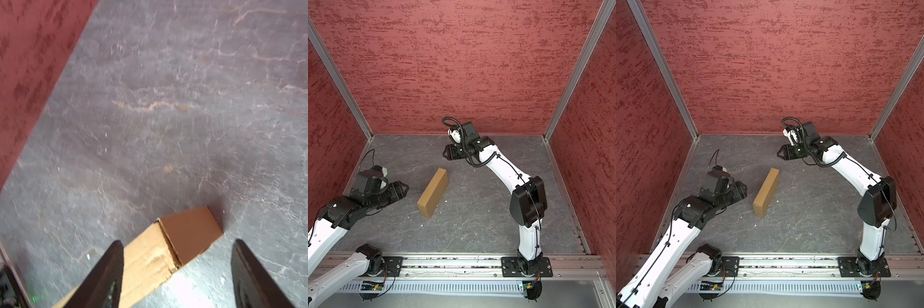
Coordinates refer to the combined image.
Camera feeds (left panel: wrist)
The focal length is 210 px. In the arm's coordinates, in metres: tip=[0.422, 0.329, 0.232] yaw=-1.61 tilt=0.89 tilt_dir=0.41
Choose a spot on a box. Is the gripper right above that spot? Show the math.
Box: pixel (189, 230)
Spot straight below the gripper: (248, 221)
Error right in the picture ≈ -0.043 m
Error up in the picture ≈ -0.004 m
Picture right, in the arm's axes = (cos(yaw), sin(yaw)) = (cos(-1.61), sin(-1.61)) = (-0.039, -0.999)
Picture up, in the arm's axes = (-sin(yaw), cos(yaw)) = (0.999, -0.039)
Move = error right * picture right + error up * picture up = -0.043 * (-0.039, -0.999) + (-0.004) * (0.999, -0.039) = (-0.002, 0.043) m
New position = tip + move = (0.422, 0.329) + (-0.002, 0.043) = (0.420, 0.372) m
Length of the move = sqrt((-0.002)^2 + 0.043^2) = 0.043 m
Lined up (within 0.02 m)? 0.043 >= 0.02, so no
